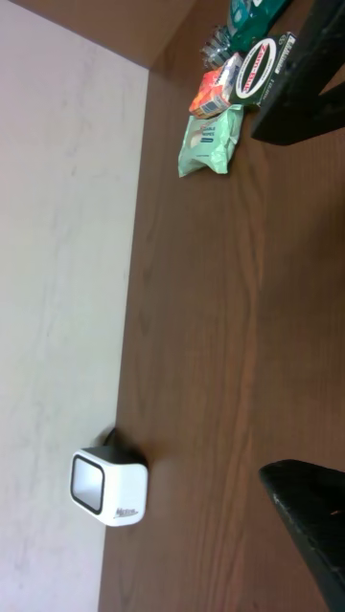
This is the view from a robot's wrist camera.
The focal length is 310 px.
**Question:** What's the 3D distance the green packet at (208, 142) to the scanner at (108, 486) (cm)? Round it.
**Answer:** 48

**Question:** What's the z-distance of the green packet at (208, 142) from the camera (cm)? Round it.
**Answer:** 38

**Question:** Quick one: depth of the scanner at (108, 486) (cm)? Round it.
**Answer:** 44

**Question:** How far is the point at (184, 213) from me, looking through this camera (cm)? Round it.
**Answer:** 47

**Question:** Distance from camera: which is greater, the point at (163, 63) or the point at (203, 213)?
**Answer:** point at (163, 63)

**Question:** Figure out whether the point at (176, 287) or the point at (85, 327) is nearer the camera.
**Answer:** point at (176, 287)

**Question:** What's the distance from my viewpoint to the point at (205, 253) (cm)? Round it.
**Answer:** 41

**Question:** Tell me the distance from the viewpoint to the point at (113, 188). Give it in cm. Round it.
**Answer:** 60

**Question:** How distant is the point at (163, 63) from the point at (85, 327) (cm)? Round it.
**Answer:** 53

